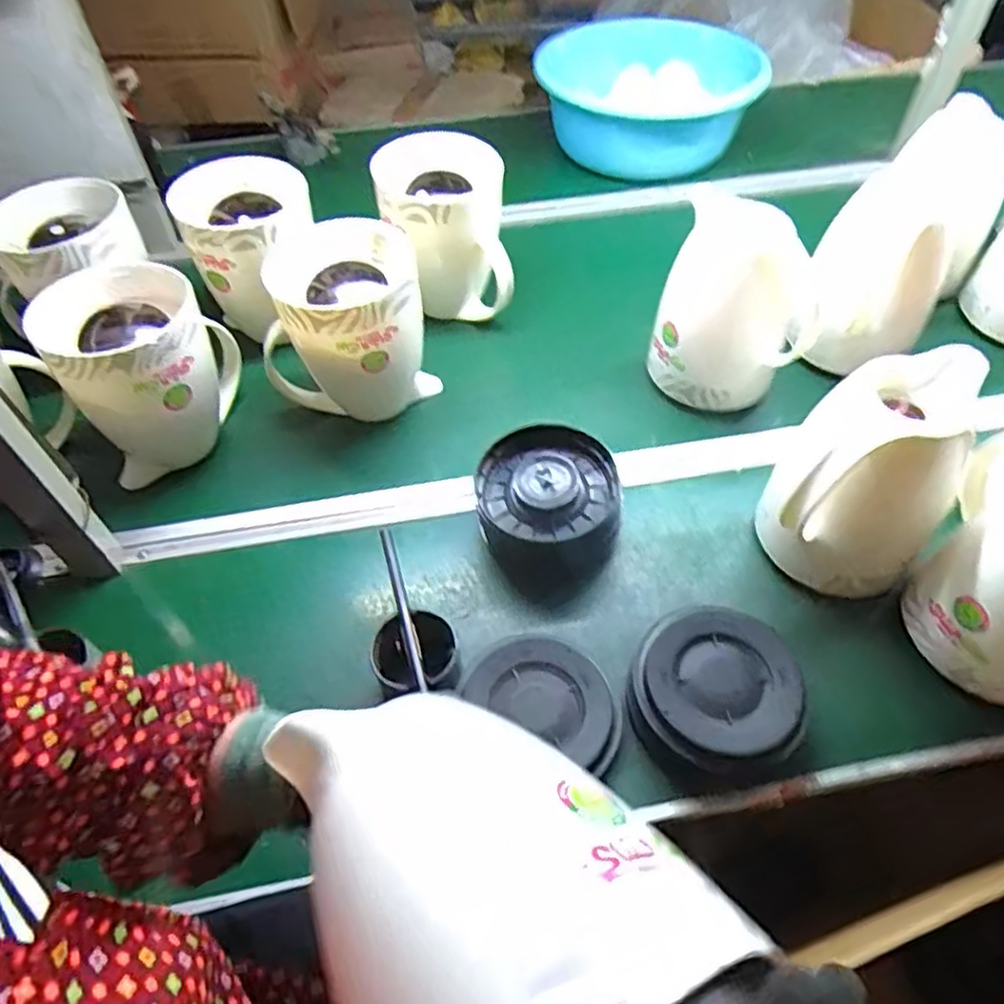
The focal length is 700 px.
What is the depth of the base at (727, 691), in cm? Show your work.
Opposite edges: (626, 694), (806, 695)
True size ≈ 14.5 cm
Size in the image = √((806 − 626)² + (695 − 694)²) = 180 px
Depth = focal length × true size ÷ size in the image = 700 × 14.5 ÷ 180 = 56.4 cm
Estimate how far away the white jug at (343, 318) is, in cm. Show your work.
Opposite edges: (358, 217), (358, 421)
True size ≈ 19.4 cm
Size in the image = 421 − 217 = 204 px
Depth = focal length × true size ÷ size in the image = 700 × 19.4 ÷ 204 = 66.6 cm
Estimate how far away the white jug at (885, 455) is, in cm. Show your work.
Opposite edges: (955, 343), (799, 584)
True size ≈ 24.8 cm
Size in the image = √((955 − 799)² + (584 − 343)²) = 287 px
Depth = focal length × true size ÷ size in the image = 700 × 24.8 ÷ 287 = 60.5 cm
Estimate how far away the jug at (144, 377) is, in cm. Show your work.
Opposite edges: (57, 280), (211, 454)
True size ≈ 21.1 cm
Size in the image = √((211 − 57)² + (454 − 280)²) = 232 px
Depth = focal length × true size ÷ size in the image = 700 × 21.1 ÷ 232 = 63.7 cm
